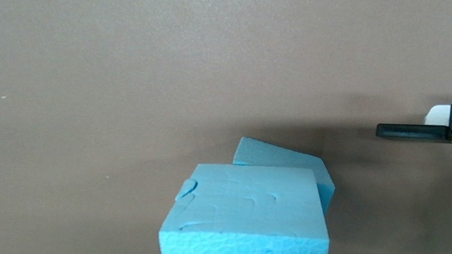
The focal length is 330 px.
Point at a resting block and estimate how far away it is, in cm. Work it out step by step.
Pixel: (243, 237)
Edge pixels: (161, 251), (327, 251)
Size in pixels = 327 − 161 = 166 px
Real size ≈ 5.7 cm
Depth = focal length × real size ÷ size in pixels = 330 × 5.7 ÷ 166 = 11.3 cm
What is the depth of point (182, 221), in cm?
11.4
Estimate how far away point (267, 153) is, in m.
0.211
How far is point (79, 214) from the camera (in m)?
0.243
